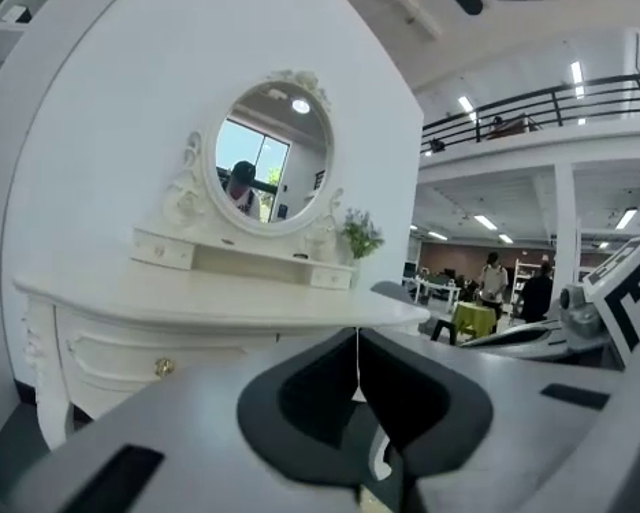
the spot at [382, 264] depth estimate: 1.1 m
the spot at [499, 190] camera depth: 3.0 m
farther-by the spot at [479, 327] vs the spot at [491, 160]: 0.4 m
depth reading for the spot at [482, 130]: 2.5 m
